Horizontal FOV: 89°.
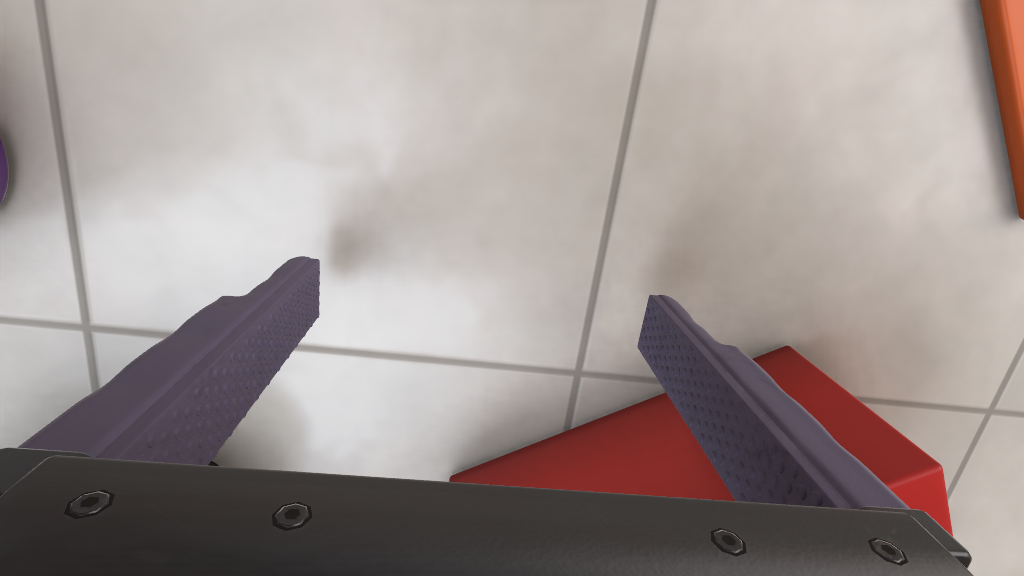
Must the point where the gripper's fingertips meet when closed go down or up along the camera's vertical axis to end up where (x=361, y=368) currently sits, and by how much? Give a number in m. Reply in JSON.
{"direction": "down", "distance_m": 0.031}

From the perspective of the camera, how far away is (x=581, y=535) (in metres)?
0.070

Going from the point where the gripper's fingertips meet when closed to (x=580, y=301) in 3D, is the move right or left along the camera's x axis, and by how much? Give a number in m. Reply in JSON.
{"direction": "right", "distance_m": 0.041}

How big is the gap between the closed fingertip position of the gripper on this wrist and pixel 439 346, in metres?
0.045

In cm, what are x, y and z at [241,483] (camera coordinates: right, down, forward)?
(-3.7, 2.6, 7.0)

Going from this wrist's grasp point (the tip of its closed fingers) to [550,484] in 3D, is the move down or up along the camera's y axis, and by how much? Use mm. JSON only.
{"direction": "down", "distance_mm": 80}

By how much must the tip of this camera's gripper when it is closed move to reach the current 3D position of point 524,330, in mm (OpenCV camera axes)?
(16, 13, 33)

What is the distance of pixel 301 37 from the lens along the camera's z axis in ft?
0.640

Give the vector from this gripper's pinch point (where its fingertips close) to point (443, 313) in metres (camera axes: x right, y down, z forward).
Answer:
(-0.021, 0.005, 0.028)

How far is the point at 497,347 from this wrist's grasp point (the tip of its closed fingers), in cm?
4.1

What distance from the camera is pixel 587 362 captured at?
0.248 m

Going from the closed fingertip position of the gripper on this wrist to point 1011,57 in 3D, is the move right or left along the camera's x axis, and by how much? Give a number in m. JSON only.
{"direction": "right", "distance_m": 0.205}

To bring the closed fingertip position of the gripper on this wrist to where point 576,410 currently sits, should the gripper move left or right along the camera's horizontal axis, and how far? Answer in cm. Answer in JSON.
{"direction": "right", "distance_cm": 4.2}

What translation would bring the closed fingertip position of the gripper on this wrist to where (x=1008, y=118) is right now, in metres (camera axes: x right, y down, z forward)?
(0.216, -0.077, 0.008)

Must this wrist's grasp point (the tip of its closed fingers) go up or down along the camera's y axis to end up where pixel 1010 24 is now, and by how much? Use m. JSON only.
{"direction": "up", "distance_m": 0.107}

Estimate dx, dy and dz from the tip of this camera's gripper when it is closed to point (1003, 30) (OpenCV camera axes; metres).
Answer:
(0.199, -0.106, -0.007)

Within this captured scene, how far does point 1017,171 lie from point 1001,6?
2.77 inches

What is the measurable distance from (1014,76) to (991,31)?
2.0 centimetres

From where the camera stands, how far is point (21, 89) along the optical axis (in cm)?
19.5
